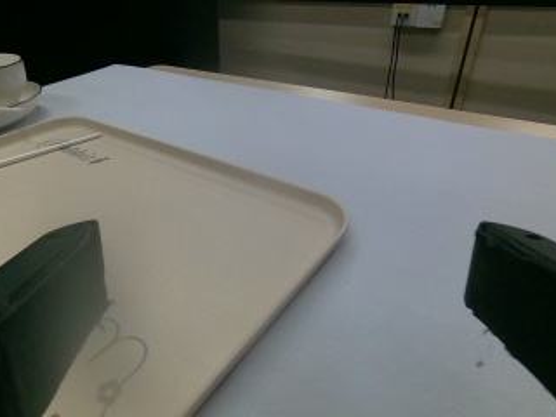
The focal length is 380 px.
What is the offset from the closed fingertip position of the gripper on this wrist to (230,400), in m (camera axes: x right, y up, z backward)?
(-0.021, -0.078, -0.052)

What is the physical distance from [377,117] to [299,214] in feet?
0.735

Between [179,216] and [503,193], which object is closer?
[179,216]

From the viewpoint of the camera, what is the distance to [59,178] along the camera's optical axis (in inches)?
12.71

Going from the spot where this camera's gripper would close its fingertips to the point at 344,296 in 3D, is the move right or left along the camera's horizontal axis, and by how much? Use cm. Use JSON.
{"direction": "right", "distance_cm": 3.7}

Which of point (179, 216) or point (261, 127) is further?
point (261, 127)

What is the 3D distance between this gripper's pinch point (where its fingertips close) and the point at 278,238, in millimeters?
141

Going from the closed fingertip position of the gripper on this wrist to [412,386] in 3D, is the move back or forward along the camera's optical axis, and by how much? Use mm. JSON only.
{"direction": "forward", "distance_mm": 57}

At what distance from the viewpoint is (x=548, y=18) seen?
1248mm

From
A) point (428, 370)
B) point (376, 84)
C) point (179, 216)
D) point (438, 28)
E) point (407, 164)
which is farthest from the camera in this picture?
point (376, 84)

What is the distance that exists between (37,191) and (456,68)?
58.67 inches

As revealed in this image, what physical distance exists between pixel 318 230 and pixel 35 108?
443 mm

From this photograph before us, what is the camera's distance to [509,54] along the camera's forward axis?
4.386ft

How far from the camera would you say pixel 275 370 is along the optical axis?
6.97 inches

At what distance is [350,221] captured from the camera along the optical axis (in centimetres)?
27.6

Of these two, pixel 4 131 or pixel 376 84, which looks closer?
pixel 4 131

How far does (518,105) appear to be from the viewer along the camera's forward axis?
1386 millimetres

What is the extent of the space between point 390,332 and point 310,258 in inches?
2.59

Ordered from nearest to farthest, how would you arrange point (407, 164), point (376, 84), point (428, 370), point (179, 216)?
point (428, 370), point (179, 216), point (407, 164), point (376, 84)

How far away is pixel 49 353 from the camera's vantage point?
0.063 m

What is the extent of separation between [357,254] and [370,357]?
0.249 ft

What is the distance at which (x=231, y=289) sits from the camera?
21.6 cm

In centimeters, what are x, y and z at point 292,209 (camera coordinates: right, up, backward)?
(1.0, -0.1, -28.1)

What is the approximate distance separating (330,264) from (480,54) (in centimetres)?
144.8

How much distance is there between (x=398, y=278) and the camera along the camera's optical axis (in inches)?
8.91

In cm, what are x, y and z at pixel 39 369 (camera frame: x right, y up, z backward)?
(-4.0, -2.7, -6.1)

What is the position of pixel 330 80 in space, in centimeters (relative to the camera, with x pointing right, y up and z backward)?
(23.1, 56.5, -168.8)
